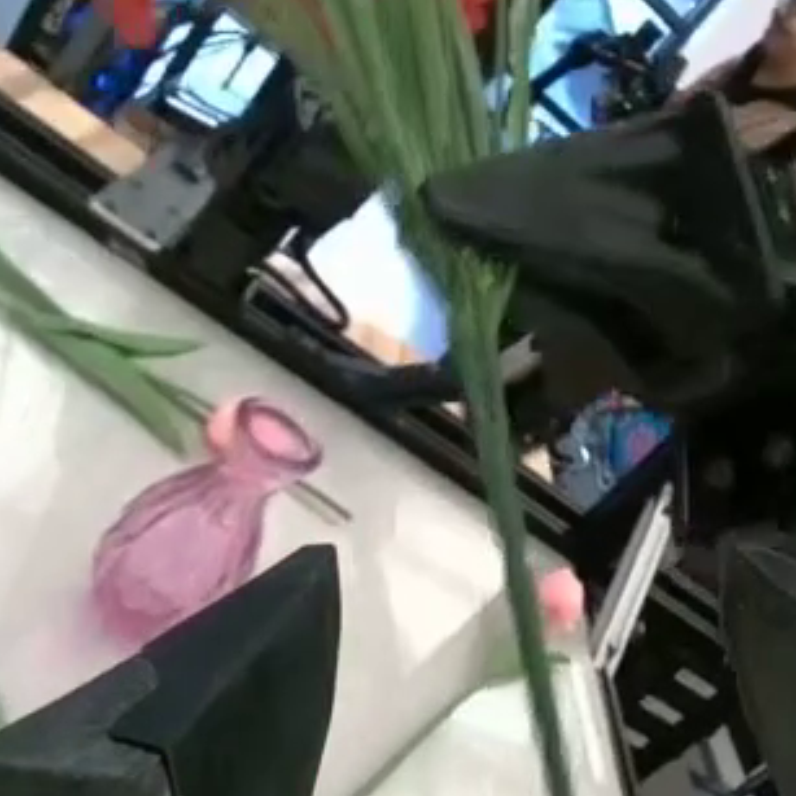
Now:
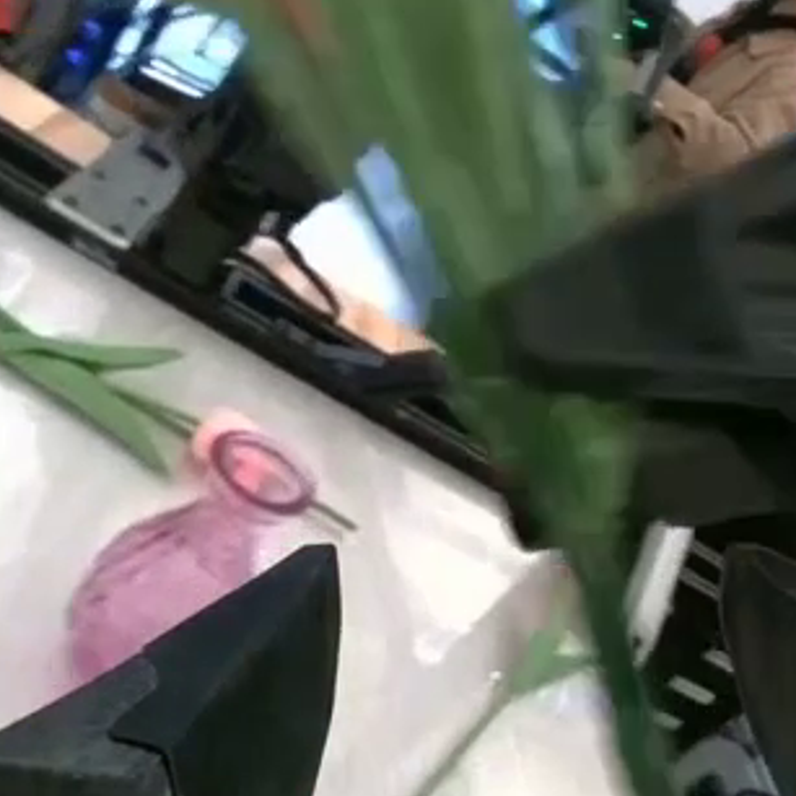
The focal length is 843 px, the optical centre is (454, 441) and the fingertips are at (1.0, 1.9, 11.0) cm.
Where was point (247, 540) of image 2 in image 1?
[259, 496]
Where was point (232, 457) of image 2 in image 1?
[251, 419]
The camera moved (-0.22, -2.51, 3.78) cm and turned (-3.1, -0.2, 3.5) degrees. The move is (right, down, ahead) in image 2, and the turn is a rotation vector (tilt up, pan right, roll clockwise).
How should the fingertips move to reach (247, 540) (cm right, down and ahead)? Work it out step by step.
Same point in image 1: (259, 496)
Lens distortion: small
With the camera's turn undone = (259, 496) rotated by (3.1, 0.2, -3.5) degrees = (265, 462)
Disparity in y = 462 - 540 = -78 px
Pixels from centre = 462 - 441 = 21 px
Depth = (focal length * move down - pixels from centre * move ahead) / disparity = (843 * (-2.51) - 21 * 3.78) / (-78) = (-2115.93 - 79.38) / (-78) = -2195.31 / (-78) = 28.1 cm
Right of the camera = (x - centre x) * depth / focal length = (247 - 454) * 28.1 / 843 = -6.9 cm
Down from the camera = (y - centre y) * depth / focal length = (540 - 441) * 28.1 / 843 = 3.3 cm
From the fingertips = (right, down, depth) - fingertips = (-6.9, 3.3, 28.1) - (1.0, 1.9, 11.0) = (-7.9, 1.4, 17.1) cm
Between the fingers? no
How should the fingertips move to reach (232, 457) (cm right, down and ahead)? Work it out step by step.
Same point in image 1: (251, 419)
Lens distortion: small
With the camera's turn undone = (251, 419) rotated by (3.1, 0.2, -3.5) degrees = (251, 386)
Disparity in y = 386 - 457 = -71 px
Pixels from centre = 386 - 441 = -55 px
Depth = (focal length * move down - pixels from centre * move ahead) / disparity = (843 * (-2.51) - (-55) * 3.78) / (-71) = (-2115.93 - (-207.9)) / (-71) = -1908.03 / (-71) = 26.9 cm
Right of the camera = (x - centre x) * depth / focal length = (232 - 454) * 26.9 / 843 = -7.1 cm
Down from the camera = (y - centre y) * depth / focal length = (457 - 441) * 26.9 / 843 = 0.5 cm
From the fingertips = (right, down, depth) - fingertips = (-7.1, 0.5, 26.9) - (1.0, 1.9, 11.0) = (-8.1, -1.4, 15.9) cm
Between the fingers? no
